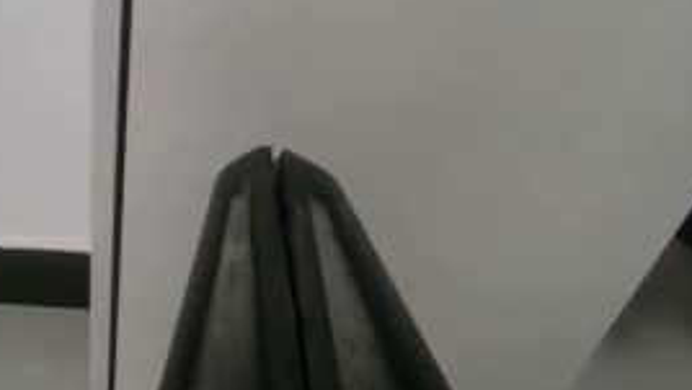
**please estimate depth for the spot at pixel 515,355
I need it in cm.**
41.4 cm

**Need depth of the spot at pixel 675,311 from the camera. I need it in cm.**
70.3 cm

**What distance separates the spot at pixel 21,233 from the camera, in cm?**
67.2 cm

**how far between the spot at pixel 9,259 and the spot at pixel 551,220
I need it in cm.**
49.2 cm

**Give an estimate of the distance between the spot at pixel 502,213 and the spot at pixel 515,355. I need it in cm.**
9.9 cm

